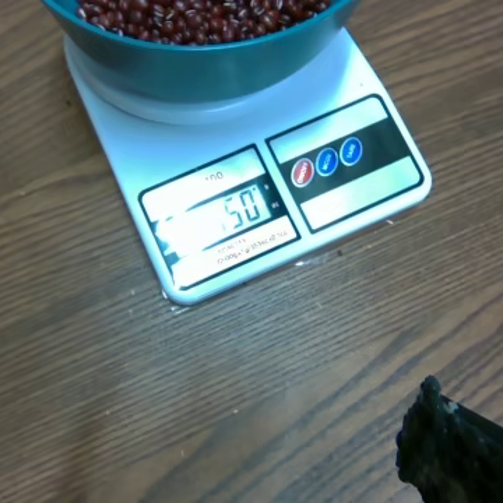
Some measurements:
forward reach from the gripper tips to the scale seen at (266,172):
15.9 cm
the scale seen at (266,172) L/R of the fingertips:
right
